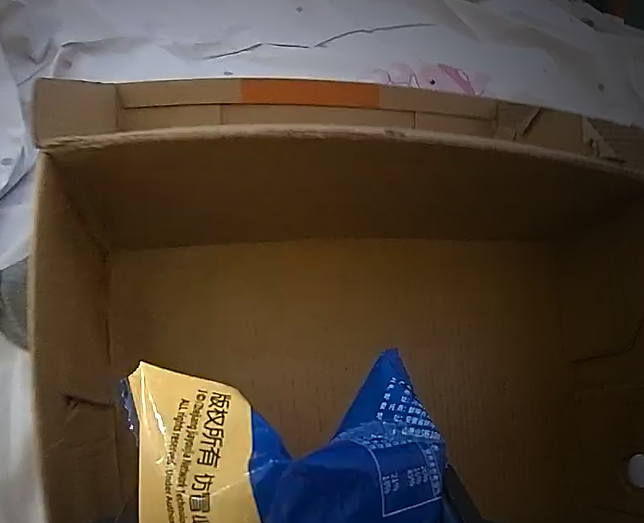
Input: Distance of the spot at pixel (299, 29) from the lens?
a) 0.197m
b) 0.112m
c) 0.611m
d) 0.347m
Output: c
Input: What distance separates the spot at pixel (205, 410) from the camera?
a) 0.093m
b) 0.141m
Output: a
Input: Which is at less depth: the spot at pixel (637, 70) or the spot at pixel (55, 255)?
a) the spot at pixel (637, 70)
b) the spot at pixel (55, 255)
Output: b
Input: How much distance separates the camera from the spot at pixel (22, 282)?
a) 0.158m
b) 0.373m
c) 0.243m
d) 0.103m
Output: c
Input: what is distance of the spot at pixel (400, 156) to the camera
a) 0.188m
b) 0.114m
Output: a
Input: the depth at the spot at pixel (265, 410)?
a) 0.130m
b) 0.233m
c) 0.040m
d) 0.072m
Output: b
